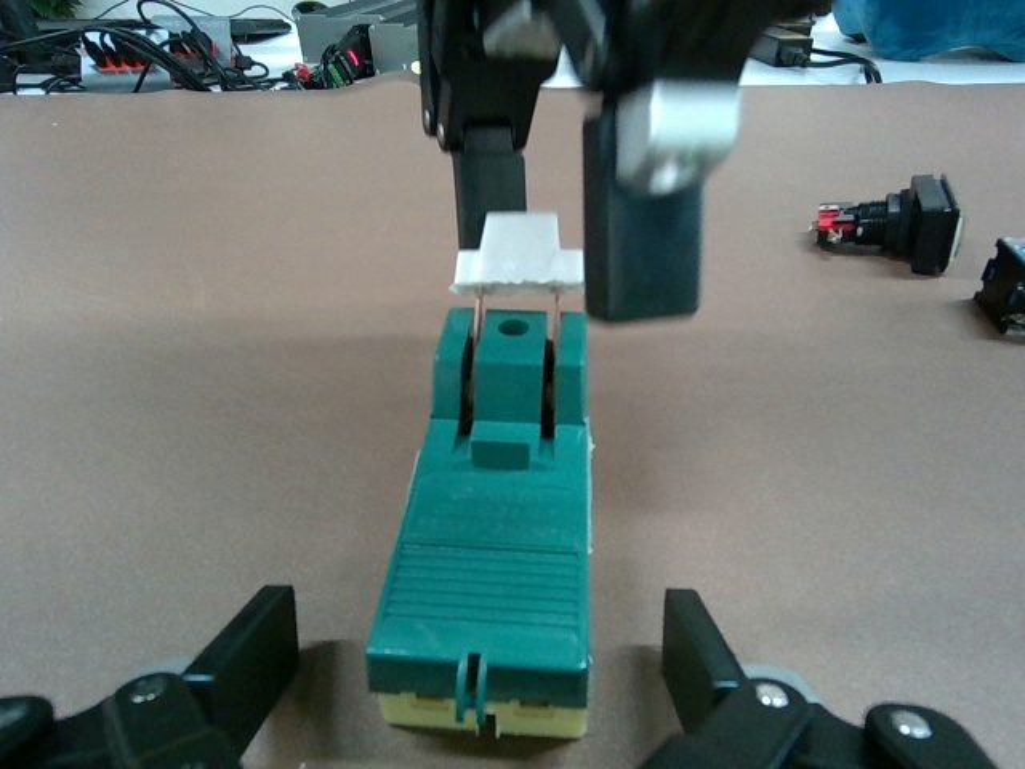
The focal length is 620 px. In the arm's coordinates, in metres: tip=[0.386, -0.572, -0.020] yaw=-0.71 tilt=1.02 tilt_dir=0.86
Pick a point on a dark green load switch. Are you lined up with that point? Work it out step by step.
Dark green load switch: at (489, 529)
Spot straight below the gripper: (478, 626)
Offset right in the picture ≈ 0.005 m
Offset up in the picture ≈ -0.001 m
Picture right, in the arm's axes = (cos(yaw), sin(yaw)) = (cos(-0.71), sin(-0.71)) = (0.758, -0.652)
Picture up, in the arm's axes = (-sin(yaw), cos(yaw)) = (0.652, 0.758)
Move = offset right × picture right + offset up × picture up = 0.005 × (0.758, -0.652) + (-0.001) × (0.652, 0.758) = (0.003, -0.004) m
Goal = tip + move = (0.386, -0.572) + (0.003, -0.004) = (0.389, -0.576) m
Distance to move = √(0.003² + (-0.004)²) = 0.005 m
Lined up (within 0.02 m)? 0.005 < 0.02, so yes
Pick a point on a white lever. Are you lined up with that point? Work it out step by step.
White lever: at (516, 257)
Spot straight below the gripper: (478, 626)
Offset right in the picture ≈ 0.011 m
Offset up in the picture ≈ 0.076 m
Picture right, in the arm's axes = (cos(yaw), sin(yaw)) = (cos(-0.71), sin(-0.71)) = (0.758, -0.652)
Picture up, in the arm's axes = (-sin(yaw), cos(yaw)) = (0.652, 0.758)
Move = offset right × picture right + offset up × picture up = 0.011 × (0.758, -0.652) + 0.076 × (0.652, 0.758) = (0.058, 0.050) m
Goal = tip + move = (0.386, -0.572) + (0.058, 0.050) = (0.444, -0.522) m
Distance to move = √(0.058² + 0.050²) = 0.077 m
Lined up (within 0.02 m)? 0.077 ≥ 0.02, so no
